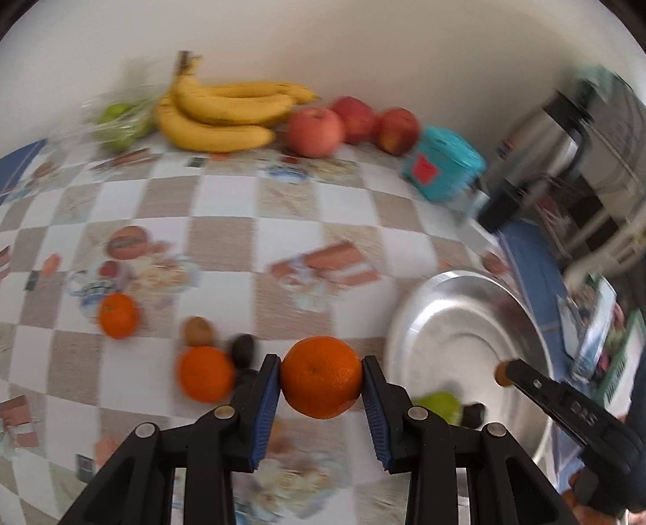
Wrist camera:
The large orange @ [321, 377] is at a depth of 4.0 inches.
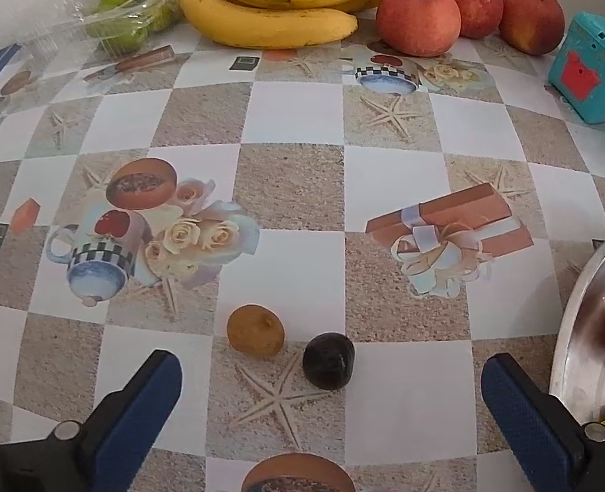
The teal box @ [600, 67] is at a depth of 8.0 inches.
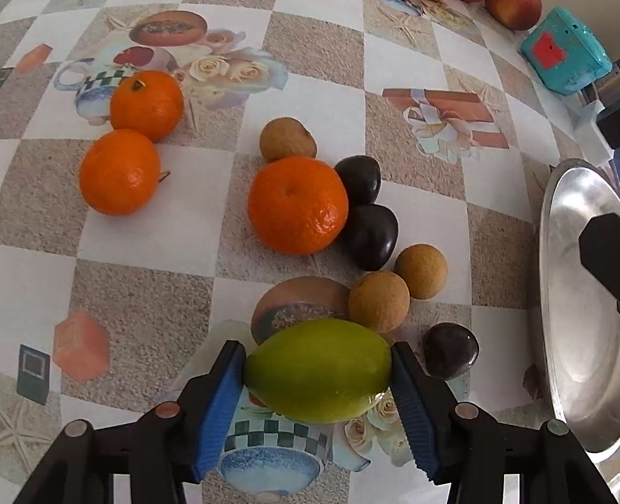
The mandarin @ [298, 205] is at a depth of 4.7 inches.
